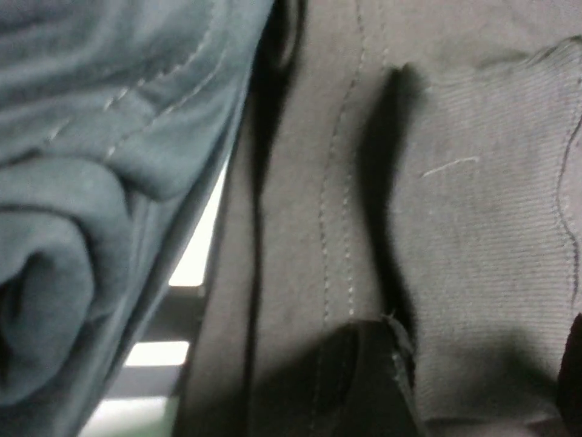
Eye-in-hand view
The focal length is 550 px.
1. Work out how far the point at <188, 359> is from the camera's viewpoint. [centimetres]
11.3 centimetres
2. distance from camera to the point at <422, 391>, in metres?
0.119 metres
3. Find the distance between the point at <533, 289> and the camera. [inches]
5.0 inches
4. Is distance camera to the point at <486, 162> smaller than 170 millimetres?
yes
